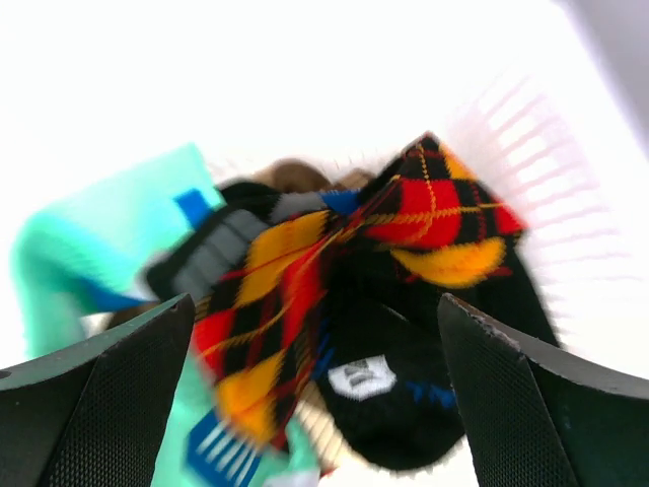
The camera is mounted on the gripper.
Q: Estimate the extra distance from the camera to the spot at pixel [405, 427] compared with the spot at pixel [103, 450]. Report lengths in cm.
A: About 12.6 cm
Q: i need the depth for the spot at pixel [518, 469]
Report lengths in cm.
A: About 9.0 cm
Q: Seen from the camera, which is farther off, the white label near [362, 378] or the spot at pixel [482, 316]?
A: The white label near [362, 378]
Q: Is the separation between the spot at pixel [156, 362] and the camera under 17 cm?
A: Yes
Q: Which one's further back, the spot at pixel [208, 450] or the spot at pixel [72, 45]?
A: The spot at pixel [72, 45]
Q: Taking depth into account, what's the distance between the white label near [362, 378] and the spot at pixel [103, 450] in cm?
A: About 15.4 cm
Q: how far apart the spot at pixel [208, 450] and the spot at pixel [482, 316]
Report lengths in cm.
A: About 15.7 cm
